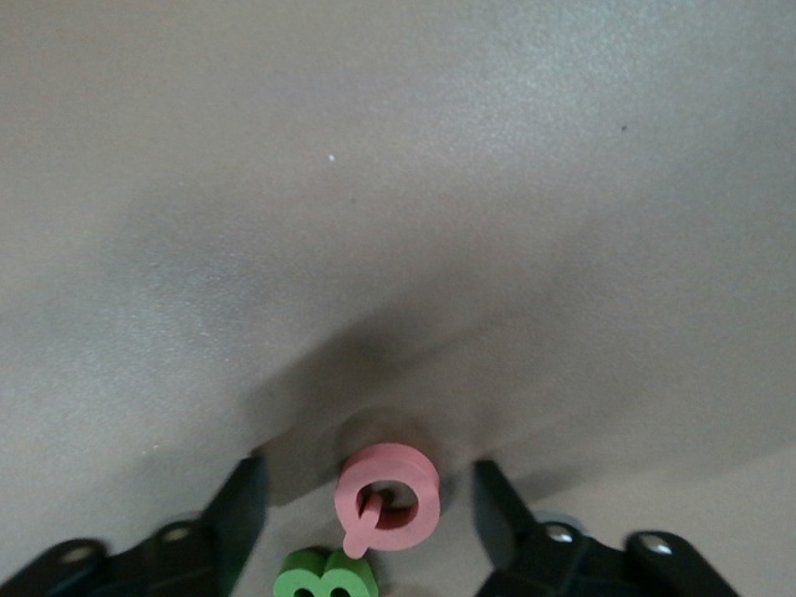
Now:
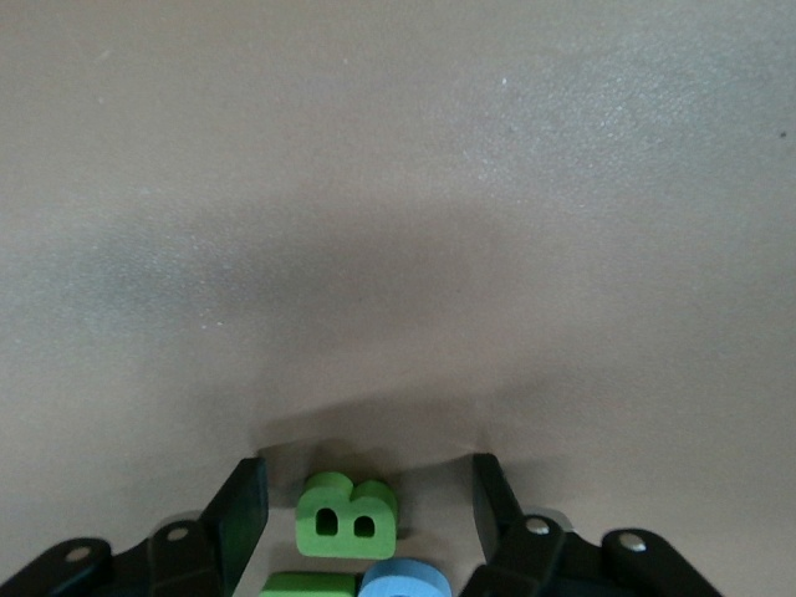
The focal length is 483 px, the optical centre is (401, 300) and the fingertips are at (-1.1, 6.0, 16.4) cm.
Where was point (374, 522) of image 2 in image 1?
[350, 593]
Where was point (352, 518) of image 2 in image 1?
[327, 589]
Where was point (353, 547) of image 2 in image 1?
out of view
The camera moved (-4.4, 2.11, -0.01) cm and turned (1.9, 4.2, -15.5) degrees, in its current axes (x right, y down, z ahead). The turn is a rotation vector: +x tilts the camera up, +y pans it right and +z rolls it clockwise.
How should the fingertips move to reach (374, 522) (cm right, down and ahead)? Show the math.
In image 1: (350, 593)
Lens distortion: small
Without the rotation = (350, 593) rotated by (-1.9, -4.2, 15.5) degrees = (231, 590)
Shift in x = 231 - 374 = -143 px
Pixels from centre = 231 - 401 = -170 px
Depth = (focal length · move right - pixels from centre · move ahead) / shift = (483 · (-4.4) - (-170) · (-0.01)) / (-143) = (-2125.2 - 1.7) / (-143) = -2126.9 / (-143) = 14.9 cm
Right of the camera = (x - centre x) · depth / focal length = (374 - 401) · 14.9 / 483 = -0.8 cm
Down from the camera = (y - centre y) · depth / focal length = (522 - 300) · 14.9 / 483 = 6.8 cm
From the fingertips = (right, down, depth) - fingertips = (-0.8, 6.8, 14.9) - (-1.1, 6.0, 16.4) = (0.3, 0.8, -1.5) cm
Between the fingers? yes
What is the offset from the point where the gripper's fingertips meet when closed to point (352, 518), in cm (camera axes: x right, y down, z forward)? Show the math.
In image 1: (327, 589)
Lens distortion: small
Without the rotation = (327, 589) rotated by (-1.9, -4.2, 15.5) degrees = (208, 581)
Shift in x = 208 - 352 = -144 px
Pixels from centre = 208 - 401 = -193 px
Depth = (focal length · move right - pixels from centre · move ahead) / shift = (483 · (-4.4) - (-193) · (-0.01)) / (-144) = (-2125.2 - 1.93) / (-144) = -2127.13 / (-144) = 14.8 cm
Right of the camera = (x - centre x) · depth / focal length = (352 - 401) · 14.8 / 483 = -1.5 cm
Down from the camera = (y - centre y) · depth / focal length = (518 - 300) · 14.8 / 483 = 6.7 cm
From the fingertips = (right, down, depth) - fingertips = (-1.5, 6.7, 14.8) - (-1.1, 6.0, 16.4) = (-0.4, 0.7, -1.6) cm
Between the fingers? yes
